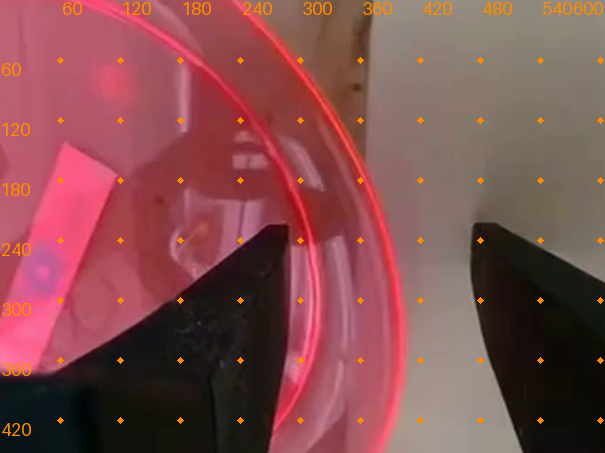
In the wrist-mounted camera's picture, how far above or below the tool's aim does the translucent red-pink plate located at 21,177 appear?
8 millimeters up
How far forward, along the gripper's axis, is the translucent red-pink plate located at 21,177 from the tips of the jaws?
11 millimeters
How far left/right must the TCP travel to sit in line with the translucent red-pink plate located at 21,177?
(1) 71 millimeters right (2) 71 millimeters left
(2)
